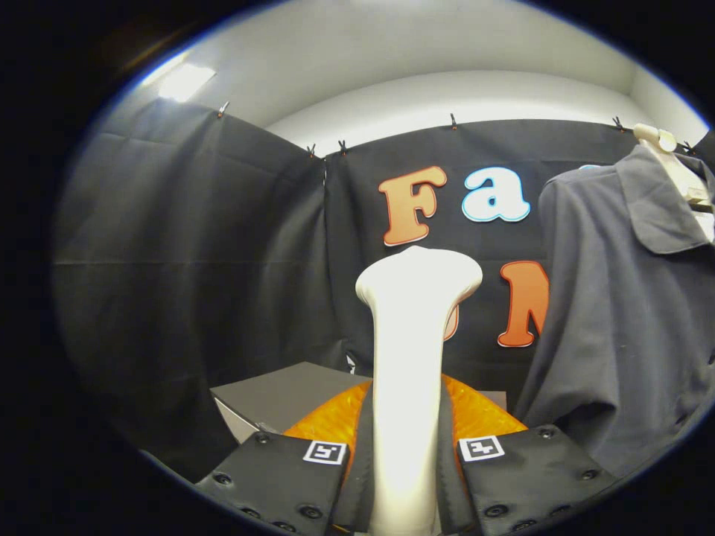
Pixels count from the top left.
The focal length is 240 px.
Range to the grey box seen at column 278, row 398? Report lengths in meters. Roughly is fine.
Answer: The depth is 0.40 m.
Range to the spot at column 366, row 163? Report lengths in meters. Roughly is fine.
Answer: The depth is 1.10 m.
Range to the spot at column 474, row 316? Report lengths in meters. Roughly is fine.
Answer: The depth is 0.76 m.
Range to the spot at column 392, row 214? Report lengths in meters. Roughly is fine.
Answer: The depth is 0.99 m.
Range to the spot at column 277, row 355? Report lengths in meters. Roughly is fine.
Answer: The depth is 0.85 m.
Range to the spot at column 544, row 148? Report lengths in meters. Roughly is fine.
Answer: The depth is 0.63 m.
